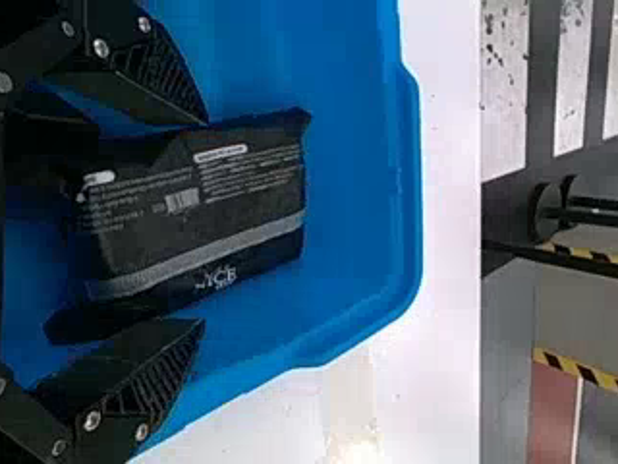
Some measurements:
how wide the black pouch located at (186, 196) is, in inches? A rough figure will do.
3 inches
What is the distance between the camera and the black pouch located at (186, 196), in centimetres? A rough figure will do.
17 centimetres
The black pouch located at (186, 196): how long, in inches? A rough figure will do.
4 inches
